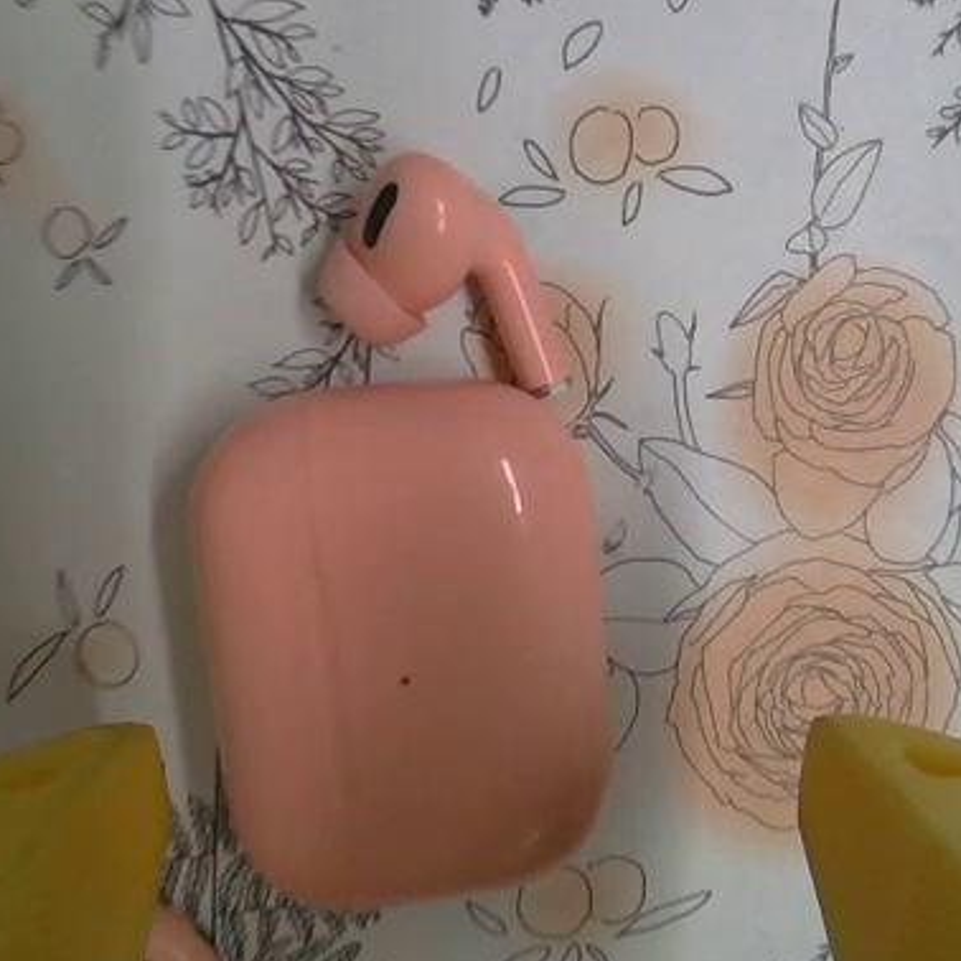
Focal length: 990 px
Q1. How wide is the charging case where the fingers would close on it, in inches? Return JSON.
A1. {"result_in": 1.7}

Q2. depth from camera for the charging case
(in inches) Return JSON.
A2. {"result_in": 4.1}

